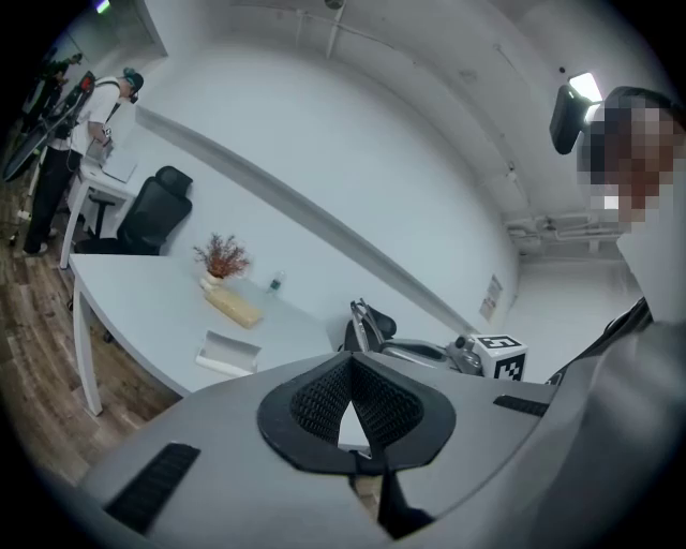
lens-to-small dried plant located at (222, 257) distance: 0.60 m
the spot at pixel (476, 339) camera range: 0.19 m
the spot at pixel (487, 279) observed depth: 1.66 m
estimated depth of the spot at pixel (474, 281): 1.58 m
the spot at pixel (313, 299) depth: 1.26 m
